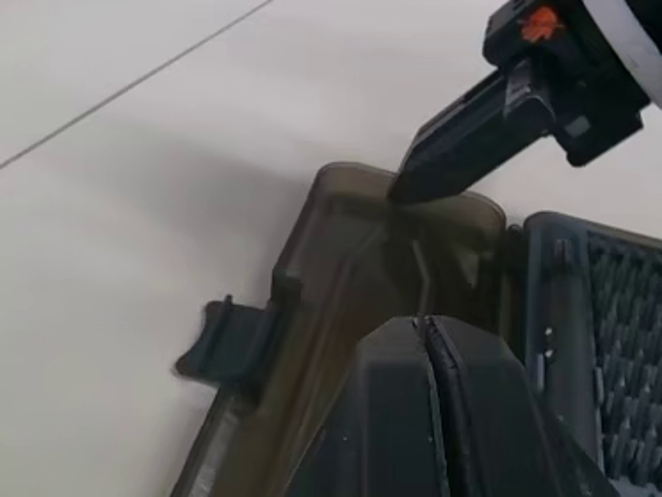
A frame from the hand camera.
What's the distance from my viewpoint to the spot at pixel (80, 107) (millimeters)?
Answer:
326
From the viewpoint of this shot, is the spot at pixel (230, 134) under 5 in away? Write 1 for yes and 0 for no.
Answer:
0
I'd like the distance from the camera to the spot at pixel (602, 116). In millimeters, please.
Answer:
242
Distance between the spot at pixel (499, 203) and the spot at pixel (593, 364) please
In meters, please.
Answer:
0.106
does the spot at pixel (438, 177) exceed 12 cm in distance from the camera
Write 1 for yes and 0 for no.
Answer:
1
